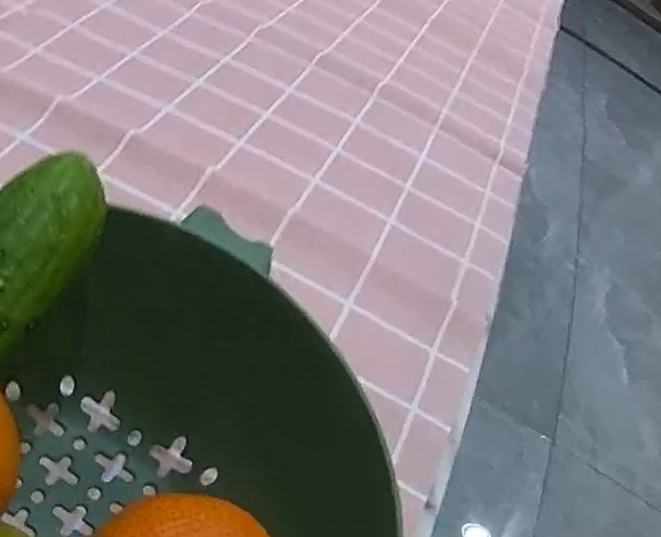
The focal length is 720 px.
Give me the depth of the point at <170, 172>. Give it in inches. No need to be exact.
approximately 14 inches
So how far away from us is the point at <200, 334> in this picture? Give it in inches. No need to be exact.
approximately 9 inches
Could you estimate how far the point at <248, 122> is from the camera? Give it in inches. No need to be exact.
approximately 16 inches
